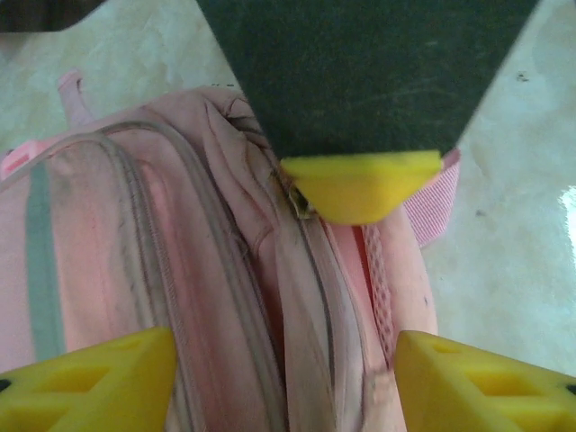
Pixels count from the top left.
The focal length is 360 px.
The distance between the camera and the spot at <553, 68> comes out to 7 inches.
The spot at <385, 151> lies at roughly 3 inches from the camera.
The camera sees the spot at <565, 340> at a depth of 6 inches.
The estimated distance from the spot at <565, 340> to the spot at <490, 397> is 5 inches.
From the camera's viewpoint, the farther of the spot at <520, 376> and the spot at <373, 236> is the spot at <373, 236>.
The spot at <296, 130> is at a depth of 3 inches.
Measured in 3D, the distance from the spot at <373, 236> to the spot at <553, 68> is 6 inches.
